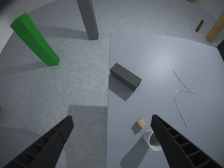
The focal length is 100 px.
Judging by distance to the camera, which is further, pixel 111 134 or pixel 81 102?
pixel 81 102

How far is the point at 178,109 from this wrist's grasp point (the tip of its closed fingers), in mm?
405

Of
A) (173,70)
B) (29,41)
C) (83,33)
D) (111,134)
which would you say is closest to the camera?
(111,134)

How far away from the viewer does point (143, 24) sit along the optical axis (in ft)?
5.734

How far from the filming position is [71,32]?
1786 mm

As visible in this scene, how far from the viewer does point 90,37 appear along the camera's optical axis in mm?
1574

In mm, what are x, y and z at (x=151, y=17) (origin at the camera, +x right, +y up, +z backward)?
(878, 1493, -1841)

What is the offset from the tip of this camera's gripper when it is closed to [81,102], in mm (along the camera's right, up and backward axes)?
(-385, -200, -1135)

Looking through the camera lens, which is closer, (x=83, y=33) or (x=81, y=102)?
(x=81, y=102)

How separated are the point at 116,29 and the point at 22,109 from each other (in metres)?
2.228

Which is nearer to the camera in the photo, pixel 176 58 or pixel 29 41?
pixel 176 58

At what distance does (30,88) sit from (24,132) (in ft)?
2.513

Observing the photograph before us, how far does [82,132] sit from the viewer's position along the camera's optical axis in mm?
1107

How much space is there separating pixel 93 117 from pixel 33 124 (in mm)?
989

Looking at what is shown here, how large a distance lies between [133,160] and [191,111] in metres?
0.340

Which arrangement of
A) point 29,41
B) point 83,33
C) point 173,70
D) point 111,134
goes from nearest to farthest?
1. point 111,134
2. point 173,70
3. point 29,41
4. point 83,33

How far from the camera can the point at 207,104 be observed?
363 mm

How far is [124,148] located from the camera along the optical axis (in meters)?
0.338

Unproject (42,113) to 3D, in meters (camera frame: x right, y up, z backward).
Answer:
(-1.026, -0.429, -1.212)

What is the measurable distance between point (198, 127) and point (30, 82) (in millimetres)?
2174

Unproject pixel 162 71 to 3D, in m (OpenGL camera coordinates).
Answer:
(0.245, 0.058, -0.447)

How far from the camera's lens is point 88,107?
1219 millimetres

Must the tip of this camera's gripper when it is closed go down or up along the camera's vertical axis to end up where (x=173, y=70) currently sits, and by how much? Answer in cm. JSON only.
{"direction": "up", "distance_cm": 10.9}

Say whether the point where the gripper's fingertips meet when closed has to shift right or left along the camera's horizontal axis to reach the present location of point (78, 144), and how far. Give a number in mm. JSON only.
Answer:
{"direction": "left", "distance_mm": 413}

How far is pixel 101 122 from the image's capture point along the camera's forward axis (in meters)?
1.141

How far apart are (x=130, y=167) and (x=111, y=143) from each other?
0.435ft

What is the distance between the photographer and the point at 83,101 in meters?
1.250
